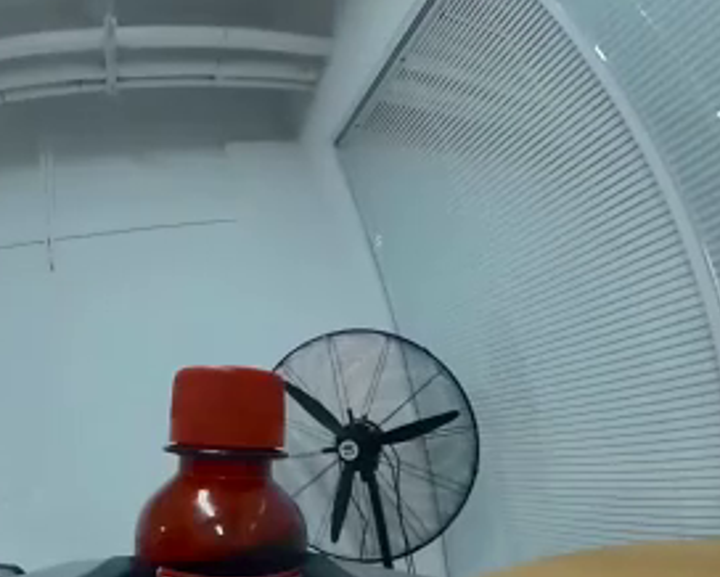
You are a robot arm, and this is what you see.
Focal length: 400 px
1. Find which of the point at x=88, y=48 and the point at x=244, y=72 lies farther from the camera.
That's the point at x=244, y=72.
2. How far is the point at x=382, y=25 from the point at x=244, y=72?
Looks like 0.65 meters.
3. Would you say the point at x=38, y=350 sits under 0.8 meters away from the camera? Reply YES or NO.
NO
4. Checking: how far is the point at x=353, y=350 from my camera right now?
It's 1.34 meters away.
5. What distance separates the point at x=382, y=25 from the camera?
It's roughly 1.55 meters from the lens.
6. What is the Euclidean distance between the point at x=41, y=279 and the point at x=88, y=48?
Straight line: 0.97 meters.
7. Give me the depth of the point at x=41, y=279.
It's 1.29 meters away.
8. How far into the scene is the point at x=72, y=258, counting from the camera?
It's roughly 1.39 meters from the lens.
